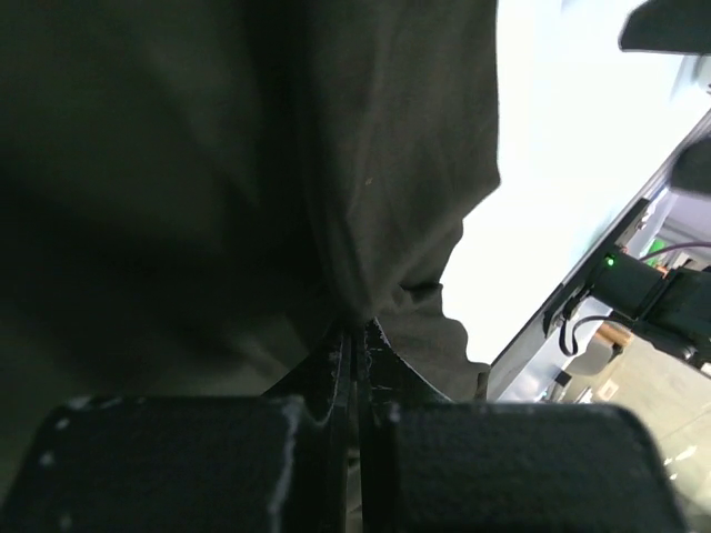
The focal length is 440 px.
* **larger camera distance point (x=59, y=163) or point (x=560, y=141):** Point (x=560, y=141)
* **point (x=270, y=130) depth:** 10.5 centimetres
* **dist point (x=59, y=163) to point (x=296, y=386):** 6.1 centimetres
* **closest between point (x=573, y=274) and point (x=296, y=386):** Point (x=296, y=386)
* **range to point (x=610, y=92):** 26.9 centimetres
